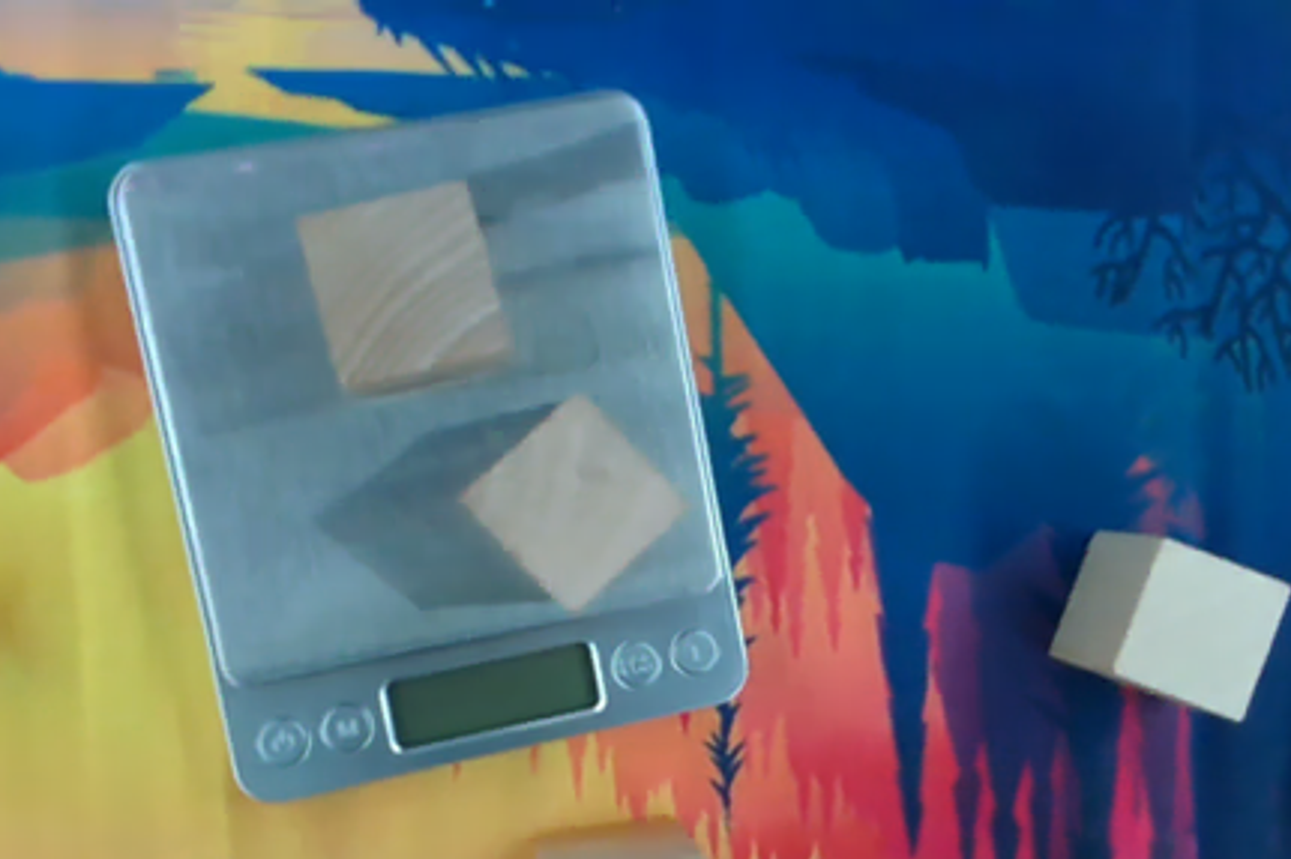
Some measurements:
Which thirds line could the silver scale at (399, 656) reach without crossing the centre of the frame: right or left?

left

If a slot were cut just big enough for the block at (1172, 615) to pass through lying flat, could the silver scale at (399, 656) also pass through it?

no

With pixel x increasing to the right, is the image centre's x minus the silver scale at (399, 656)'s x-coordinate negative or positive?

positive

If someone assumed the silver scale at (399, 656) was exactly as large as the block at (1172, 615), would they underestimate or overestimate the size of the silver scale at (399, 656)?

underestimate

